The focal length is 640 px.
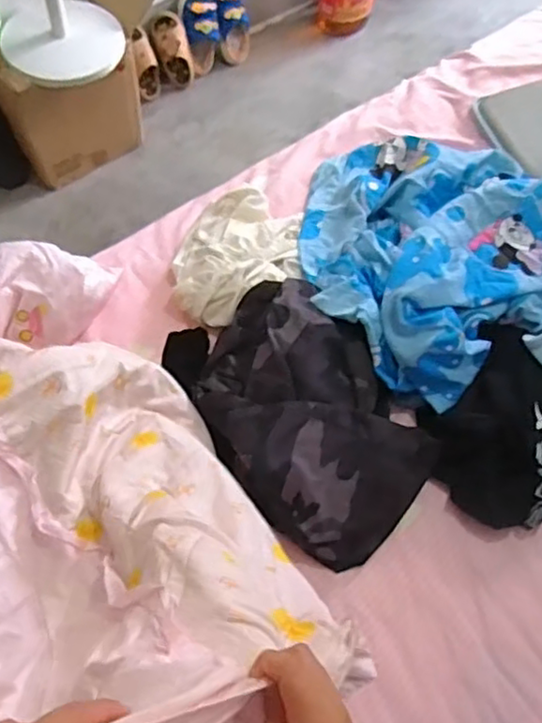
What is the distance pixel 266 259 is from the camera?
39.37 inches

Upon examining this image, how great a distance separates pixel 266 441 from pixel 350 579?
0.21 metres

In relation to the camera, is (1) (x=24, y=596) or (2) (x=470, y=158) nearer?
(1) (x=24, y=596)

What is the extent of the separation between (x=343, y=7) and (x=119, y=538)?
209.1cm

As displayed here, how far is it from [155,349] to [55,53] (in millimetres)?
1085

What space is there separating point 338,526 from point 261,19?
197.0 centimetres

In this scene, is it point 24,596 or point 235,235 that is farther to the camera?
point 235,235

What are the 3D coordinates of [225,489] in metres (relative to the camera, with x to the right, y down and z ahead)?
(-0.054, 0.152, 0.751)

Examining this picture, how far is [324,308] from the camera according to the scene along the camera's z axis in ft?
3.01

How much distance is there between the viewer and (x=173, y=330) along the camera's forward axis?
96.8 cm

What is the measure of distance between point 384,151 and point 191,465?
663 mm

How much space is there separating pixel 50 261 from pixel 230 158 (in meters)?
1.18

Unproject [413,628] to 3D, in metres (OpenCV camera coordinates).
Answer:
(0.180, 0.338, 0.779)

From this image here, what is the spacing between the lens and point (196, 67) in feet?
6.95

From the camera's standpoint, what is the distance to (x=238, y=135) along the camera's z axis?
202.9cm

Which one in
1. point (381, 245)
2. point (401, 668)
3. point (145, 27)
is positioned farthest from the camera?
point (145, 27)

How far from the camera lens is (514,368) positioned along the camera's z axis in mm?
888

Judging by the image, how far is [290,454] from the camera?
809 mm

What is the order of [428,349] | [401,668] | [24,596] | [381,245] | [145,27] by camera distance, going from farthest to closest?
[145,27], [381,245], [428,349], [401,668], [24,596]

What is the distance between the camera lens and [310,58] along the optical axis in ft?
7.23

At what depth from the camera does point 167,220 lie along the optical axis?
1.14 m

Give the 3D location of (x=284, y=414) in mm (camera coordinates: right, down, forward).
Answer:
(17, 70, 824)
